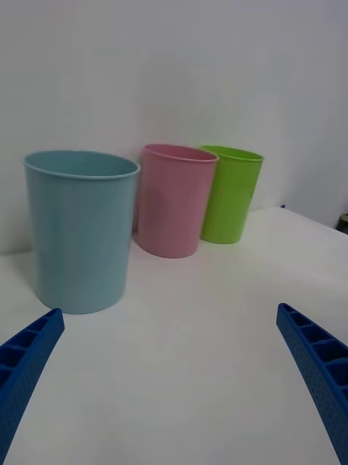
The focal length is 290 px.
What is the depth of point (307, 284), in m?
0.59
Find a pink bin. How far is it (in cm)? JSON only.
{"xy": [174, 200], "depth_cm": 56.8}
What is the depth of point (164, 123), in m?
0.64
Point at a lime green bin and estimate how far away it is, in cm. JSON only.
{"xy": [230, 192], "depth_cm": 65.9}
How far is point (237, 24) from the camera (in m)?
0.65
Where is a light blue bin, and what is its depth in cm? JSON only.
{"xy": [80, 229], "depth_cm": 37.4}
